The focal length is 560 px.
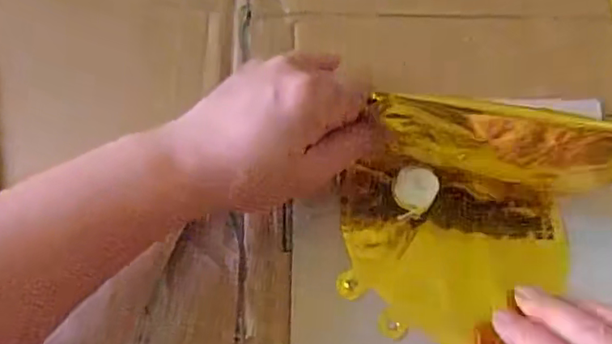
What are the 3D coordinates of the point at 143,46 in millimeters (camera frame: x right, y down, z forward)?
(-107, -83, 359)

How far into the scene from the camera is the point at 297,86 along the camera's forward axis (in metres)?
0.261

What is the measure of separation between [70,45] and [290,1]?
0.493 feet

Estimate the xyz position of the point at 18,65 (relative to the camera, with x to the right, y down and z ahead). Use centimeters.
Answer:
(-18.0, -6.7, 33.8)

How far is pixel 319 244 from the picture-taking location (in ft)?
1.043

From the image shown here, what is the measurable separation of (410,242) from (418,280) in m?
0.021

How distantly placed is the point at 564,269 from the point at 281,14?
0.237 metres

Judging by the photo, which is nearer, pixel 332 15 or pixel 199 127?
pixel 199 127

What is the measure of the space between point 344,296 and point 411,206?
65 mm

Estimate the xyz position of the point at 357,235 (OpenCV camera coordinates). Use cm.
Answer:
(2.9, 3.6, 32.0)

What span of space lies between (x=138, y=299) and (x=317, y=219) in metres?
0.108

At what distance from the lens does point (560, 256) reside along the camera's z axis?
32.0 centimetres

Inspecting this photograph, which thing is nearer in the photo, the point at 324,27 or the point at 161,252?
the point at 161,252

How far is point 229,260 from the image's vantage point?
315 mm

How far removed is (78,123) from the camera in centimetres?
32.5

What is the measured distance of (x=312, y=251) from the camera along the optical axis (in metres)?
0.317

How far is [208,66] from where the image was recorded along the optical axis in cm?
36.1

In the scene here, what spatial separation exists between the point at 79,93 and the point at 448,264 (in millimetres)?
240

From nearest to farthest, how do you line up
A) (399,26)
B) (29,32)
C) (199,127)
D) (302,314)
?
(199,127) < (302,314) < (29,32) < (399,26)

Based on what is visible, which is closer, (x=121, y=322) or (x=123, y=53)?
(x=121, y=322)

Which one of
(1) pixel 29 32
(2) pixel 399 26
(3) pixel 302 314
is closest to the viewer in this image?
(3) pixel 302 314

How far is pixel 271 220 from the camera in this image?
0.322m

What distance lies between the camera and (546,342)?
26.5 centimetres
